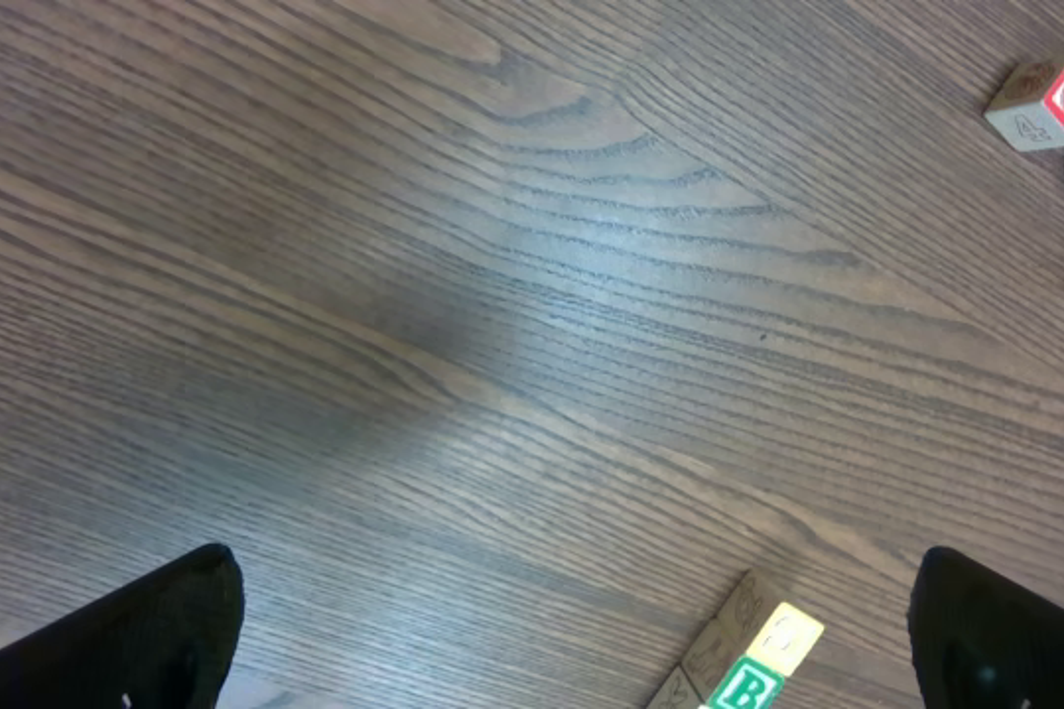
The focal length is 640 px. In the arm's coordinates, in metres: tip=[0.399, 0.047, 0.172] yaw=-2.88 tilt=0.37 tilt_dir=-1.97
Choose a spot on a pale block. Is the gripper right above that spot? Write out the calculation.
Pale block: at (785, 641)
Going straight down, the gripper lands at: (464, 366)
Gap right in the picture ≈ 0.141 m
Gap up in the picture ≈ -0.129 m
Picture right, in the arm's axes = (cos(yaw), sin(yaw)) = (cos(-2.88), sin(-2.88)) = (-0.966, -0.259)
Picture up, in the arm's axes = (-sin(yaw), cos(yaw)) = (0.259, -0.966)
Move = gap right × picture right + gap up × picture up = 0.141 × (-0.966, -0.259) + (-0.129) × (0.259, -0.966) = (-0.170, 0.088) m
Target = tip + move = (0.399, 0.047) + (-0.170, 0.088) = (0.229, 0.135) m
Distance to move = √((-0.170)² + 0.088²) = 0.191 m
Lined up (within 0.02 m)? 0.191 ≥ 0.02, so no
